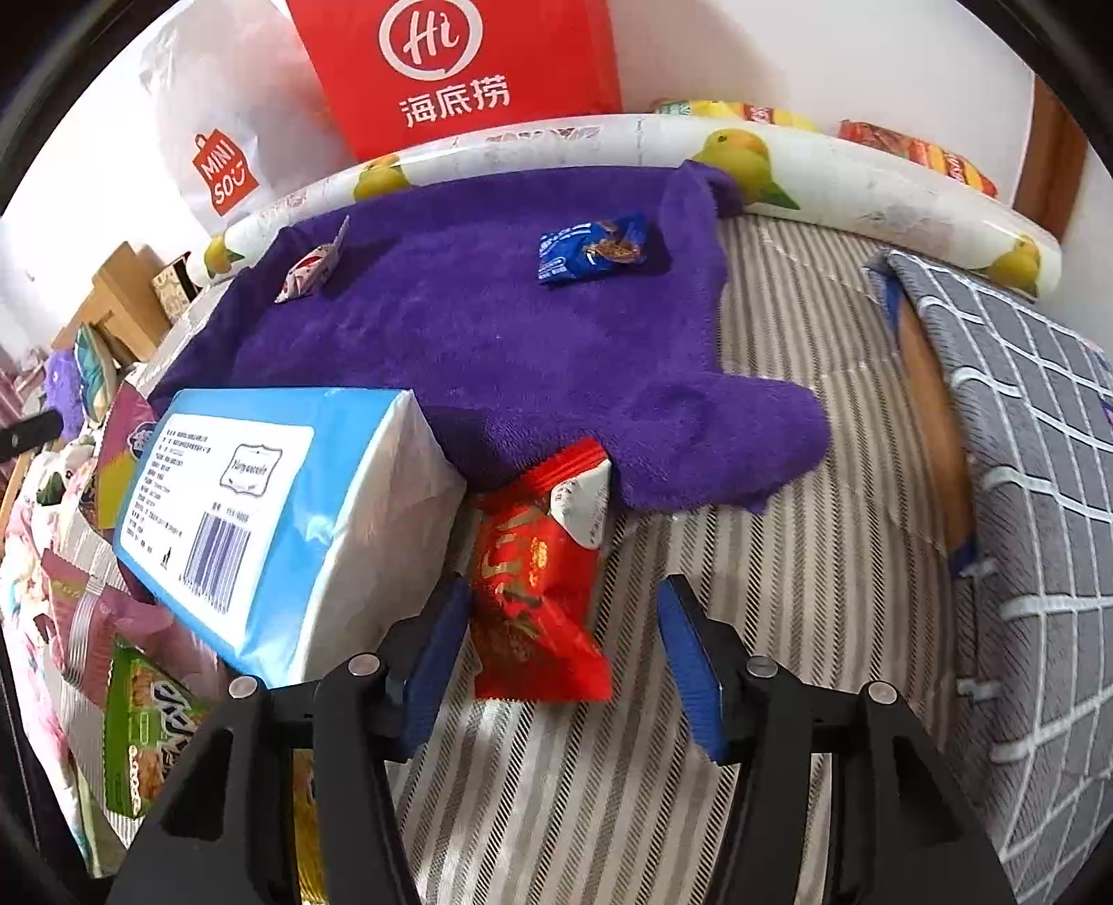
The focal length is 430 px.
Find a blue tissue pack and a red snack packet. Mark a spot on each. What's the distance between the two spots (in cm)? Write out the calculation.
Blue tissue pack: at (279, 502), depth ≈ 9.2 cm
Red snack packet: at (535, 590), depth ≈ 10.1 cm
Difference across the image ≈ 6.9 cm
Depth difference = 10.1 − 9.2 = 0.9 cm
Total distance = √(difference across the image² + depth difference²) = √(6.9² + 0.9²) = 7.0 cm
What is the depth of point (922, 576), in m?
0.112
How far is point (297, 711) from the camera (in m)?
0.060
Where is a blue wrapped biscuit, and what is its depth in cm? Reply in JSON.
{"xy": [591, 246], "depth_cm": 19.5}
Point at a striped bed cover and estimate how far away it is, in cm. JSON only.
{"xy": [852, 400], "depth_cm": 15.3}
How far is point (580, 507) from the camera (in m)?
0.112
